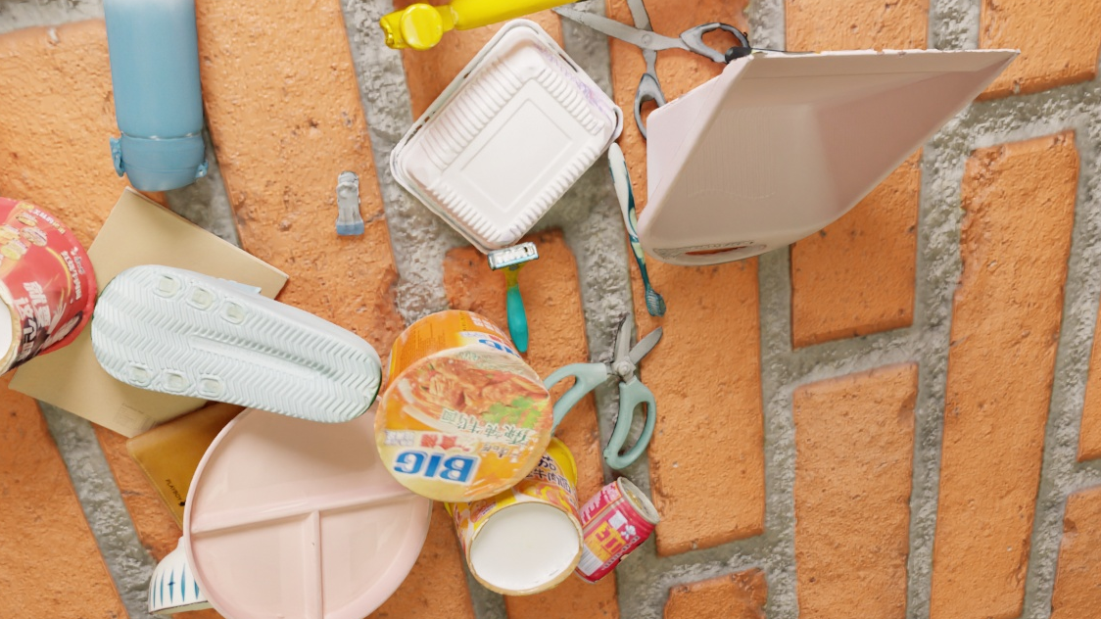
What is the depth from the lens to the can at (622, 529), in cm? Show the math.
Edges: (576, 573), (652, 504)
True size across the view ≈ 10.4 cm
Apparent size = √((652 - 576)² + (573 - 504)²) = 103 px
Focal length ≈ 900 px
Depth = focal length × true size / apparent size = 900 × 10.4 / 103 = 90.9 cm
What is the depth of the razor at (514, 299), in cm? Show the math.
Edges: (498, 249), (525, 352)
True size across the view ≈ 9.5 cm
Apparent size = √((525 - 498)² + (352 - 249)²) = 106 px
Depth = focal length × true size / apparent size = 900 × 9.5 / 106 = 80.7 cm
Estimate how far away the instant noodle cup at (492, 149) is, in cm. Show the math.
Edges: (577, 64), (435, 214)
True size across the view ≈ 17.1 cm
Apparent size = √((577 - 435)² + (214 - 64)²) = 207 px
Depth = focal length × true size / apparent size = 900 × 17.1 / 207 = 74.3 cm
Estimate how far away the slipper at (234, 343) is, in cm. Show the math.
Edges: (93, 315), (381, 372)
True size across the view ≈ 24.5 cm
Apparent size = √((381 - 93)² + (372 - 315)²) = 294 px
Depth = focal length × true size / apparent size = 900 × 24.5 / 294 = 75.0 cm
